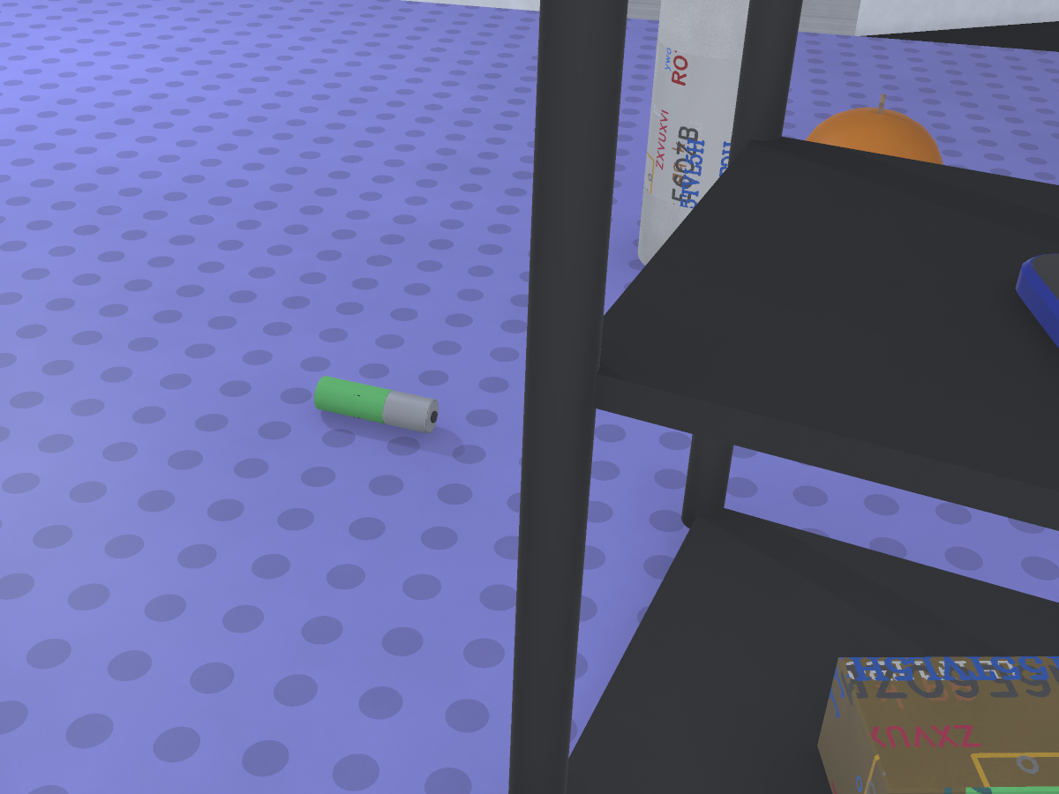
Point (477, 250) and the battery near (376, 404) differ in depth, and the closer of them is the battery near (376, 404).
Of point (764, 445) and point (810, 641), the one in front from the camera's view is point (764, 445).
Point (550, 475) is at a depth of 25 cm.
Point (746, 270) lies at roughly 28 cm from the camera.
